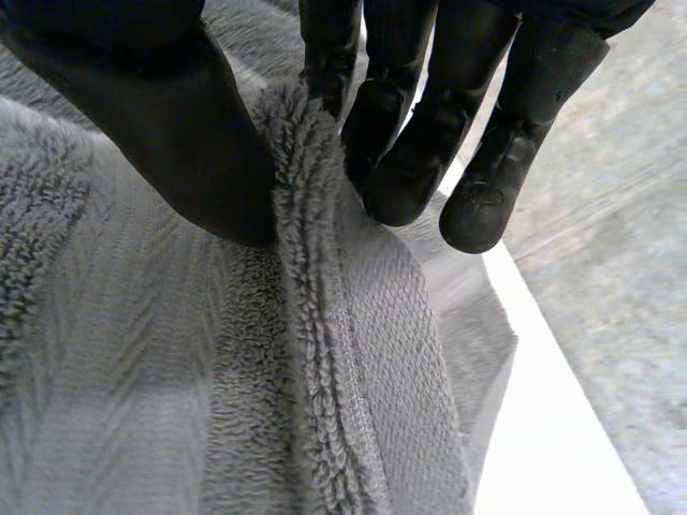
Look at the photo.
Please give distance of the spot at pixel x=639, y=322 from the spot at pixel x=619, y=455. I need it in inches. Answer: Somewhere around 5.2 in.
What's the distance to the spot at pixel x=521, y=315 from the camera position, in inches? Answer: Roughly 16.6 in from the viewpoint.
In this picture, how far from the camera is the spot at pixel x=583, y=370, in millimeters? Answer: I'd say 448 mm.
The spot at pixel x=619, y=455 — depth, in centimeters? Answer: Looks like 41.4 cm.
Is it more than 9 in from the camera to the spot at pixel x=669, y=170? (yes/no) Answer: yes
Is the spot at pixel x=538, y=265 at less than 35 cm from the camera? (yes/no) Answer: no
